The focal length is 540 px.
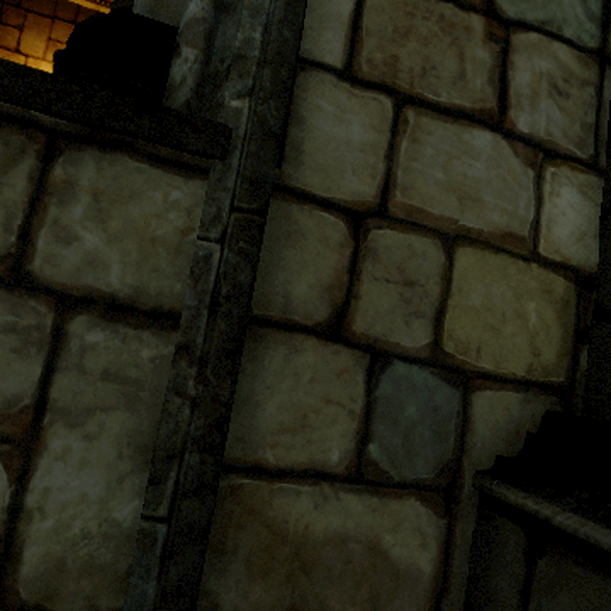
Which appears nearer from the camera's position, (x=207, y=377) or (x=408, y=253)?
(x=207, y=377)

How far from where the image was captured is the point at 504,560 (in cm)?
157

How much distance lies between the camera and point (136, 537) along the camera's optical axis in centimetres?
126

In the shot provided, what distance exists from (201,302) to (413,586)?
937 mm

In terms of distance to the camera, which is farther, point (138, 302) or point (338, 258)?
point (338, 258)

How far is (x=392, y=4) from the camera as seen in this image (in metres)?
1.51

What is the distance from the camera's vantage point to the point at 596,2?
6.07ft

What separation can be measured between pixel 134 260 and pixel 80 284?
0.13 meters

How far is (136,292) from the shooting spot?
1239mm

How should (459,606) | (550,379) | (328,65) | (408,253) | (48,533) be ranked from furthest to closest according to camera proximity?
1. (550,379)
2. (459,606)
3. (408,253)
4. (328,65)
5. (48,533)

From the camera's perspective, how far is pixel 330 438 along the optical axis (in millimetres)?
1465

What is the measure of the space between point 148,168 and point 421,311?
2.75 feet

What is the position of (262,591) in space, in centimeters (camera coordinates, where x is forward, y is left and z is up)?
(140, 12, -67)

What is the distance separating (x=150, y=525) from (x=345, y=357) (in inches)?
24.5

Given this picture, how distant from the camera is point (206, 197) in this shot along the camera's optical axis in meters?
1.29

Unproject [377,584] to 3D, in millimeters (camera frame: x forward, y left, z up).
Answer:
(1545, -166, -699)

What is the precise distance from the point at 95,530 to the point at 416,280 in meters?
1.02

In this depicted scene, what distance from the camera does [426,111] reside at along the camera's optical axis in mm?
1559

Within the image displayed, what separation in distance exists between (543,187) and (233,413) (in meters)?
1.17

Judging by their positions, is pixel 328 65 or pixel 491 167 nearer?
pixel 328 65

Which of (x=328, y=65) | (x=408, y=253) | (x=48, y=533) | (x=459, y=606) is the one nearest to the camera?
(x=48, y=533)

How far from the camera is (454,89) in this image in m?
1.60

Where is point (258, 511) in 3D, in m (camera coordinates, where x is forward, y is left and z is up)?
(1.39, 0.12, -0.49)
